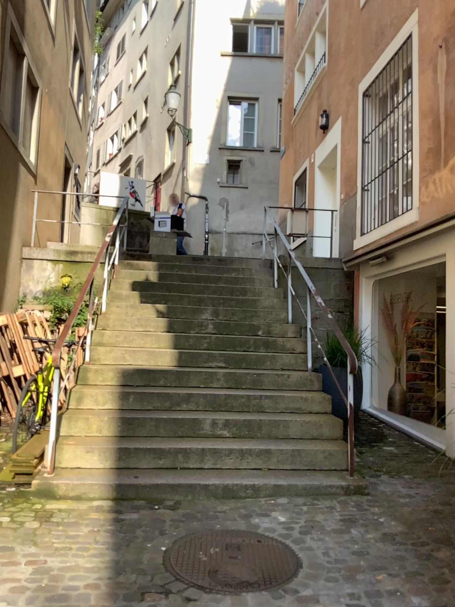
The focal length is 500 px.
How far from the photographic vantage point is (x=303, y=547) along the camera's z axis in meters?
2.82

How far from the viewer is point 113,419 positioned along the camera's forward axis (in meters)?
4.21

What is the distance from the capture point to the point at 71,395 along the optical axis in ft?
14.8

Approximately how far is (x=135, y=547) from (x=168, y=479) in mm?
883

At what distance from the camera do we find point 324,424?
4355 mm

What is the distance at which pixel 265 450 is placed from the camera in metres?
4.03

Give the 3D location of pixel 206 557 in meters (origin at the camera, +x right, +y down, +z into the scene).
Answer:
(-0.12, 1.35, 2.67)

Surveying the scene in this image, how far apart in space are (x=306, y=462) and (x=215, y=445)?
719 millimetres

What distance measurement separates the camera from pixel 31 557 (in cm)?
260

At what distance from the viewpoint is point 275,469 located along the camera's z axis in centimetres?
388

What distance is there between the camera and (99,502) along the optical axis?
3301 millimetres

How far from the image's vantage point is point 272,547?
9.16 feet

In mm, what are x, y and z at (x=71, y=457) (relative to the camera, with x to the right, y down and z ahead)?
(-1178, 1166, 3766)

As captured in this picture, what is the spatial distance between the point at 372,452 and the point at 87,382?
2735 millimetres

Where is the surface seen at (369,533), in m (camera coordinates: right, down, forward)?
(0.84, 1.37, 2.98)
